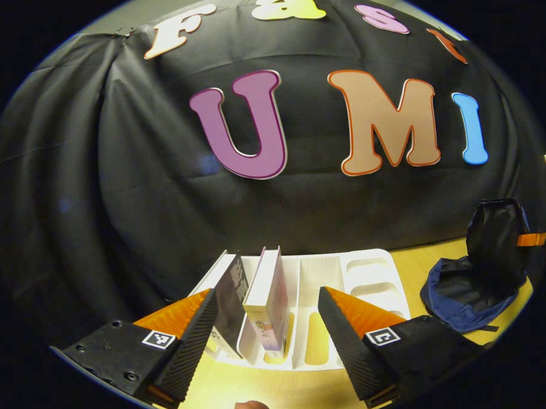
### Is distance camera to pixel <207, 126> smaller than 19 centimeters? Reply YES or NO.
NO

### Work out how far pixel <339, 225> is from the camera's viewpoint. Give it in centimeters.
57.5 centimeters

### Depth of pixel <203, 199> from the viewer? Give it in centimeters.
57.2 centimeters

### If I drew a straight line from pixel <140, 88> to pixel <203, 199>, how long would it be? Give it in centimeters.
48.3 centimeters

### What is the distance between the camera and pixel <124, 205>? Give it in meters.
0.441 meters

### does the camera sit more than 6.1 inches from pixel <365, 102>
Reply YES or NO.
YES

